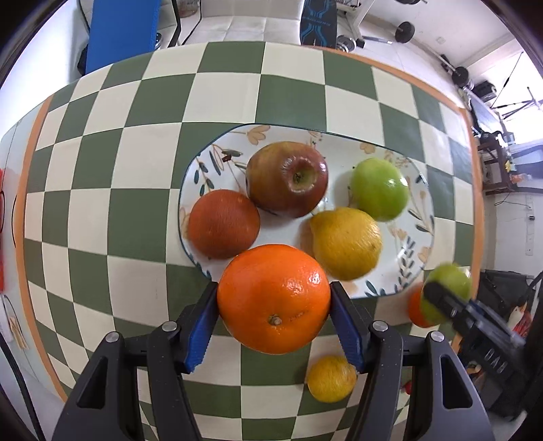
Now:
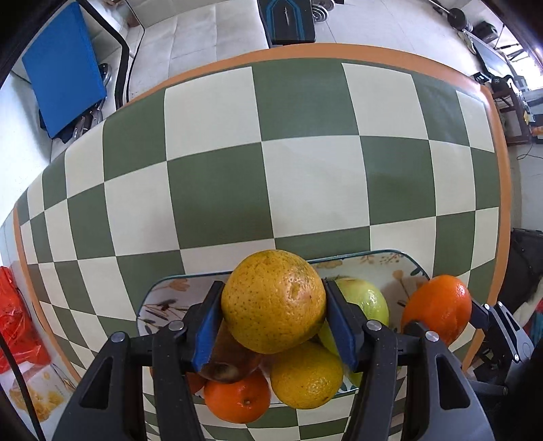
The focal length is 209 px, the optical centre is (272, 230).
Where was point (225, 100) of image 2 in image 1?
[305, 59]
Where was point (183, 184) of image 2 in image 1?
[270, 88]
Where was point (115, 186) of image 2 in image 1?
[208, 77]
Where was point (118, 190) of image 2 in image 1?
[211, 79]
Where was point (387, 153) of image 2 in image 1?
[393, 115]
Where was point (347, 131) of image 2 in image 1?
[371, 97]
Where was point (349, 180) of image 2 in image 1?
[372, 120]
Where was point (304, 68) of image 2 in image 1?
[351, 61]
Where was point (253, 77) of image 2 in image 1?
[323, 56]
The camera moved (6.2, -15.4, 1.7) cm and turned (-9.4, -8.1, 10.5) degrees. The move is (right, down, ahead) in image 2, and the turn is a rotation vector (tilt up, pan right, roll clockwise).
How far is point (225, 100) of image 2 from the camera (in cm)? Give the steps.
In image 1: (305, 59)
Lens distortion: too large to triangulate
Depth by eye ≈ 14.0 cm
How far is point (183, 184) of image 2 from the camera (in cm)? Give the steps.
In image 1: (270, 88)
Lens distortion: too large to triangulate
Depth by eye ≈ 15.2 cm
